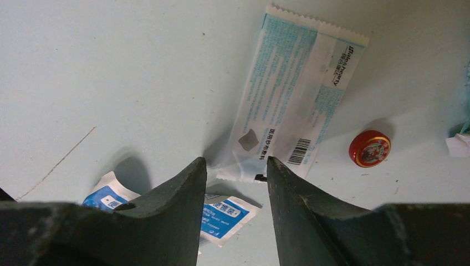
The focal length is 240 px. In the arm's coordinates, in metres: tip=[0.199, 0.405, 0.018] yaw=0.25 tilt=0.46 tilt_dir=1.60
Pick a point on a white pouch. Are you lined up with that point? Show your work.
White pouch: at (308, 52)
Where the gripper would land: (235, 158)
Offset right in the picture ~ 0.039 m
Offset up in the picture ~ 0.064 m
Picture right, in the arm's axes = (cos(yaw), sin(yaw)) = (cos(0.25), sin(0.25)) = (0.969, 0.247)
Picture up, in the arm's axes = (-sin(yaw), cos(yaw)) = (-0.247, 0.969)
Move = offset right * picture right + offset up * picture up = 0.039 * (0.969, 0.247) + 0.064 * (-0.247, 0.969) = (0.022, 0.072) m
Goal = tip + move = (0.199, 0.405) + (0.022, 0.072) = (0.221, 0.477) m
Length of the move = sqrt(0.022**2 + 0.072**2) = 0.075 m
Lined up (within 0.02 m)? 0.075 >= 0.02, so no
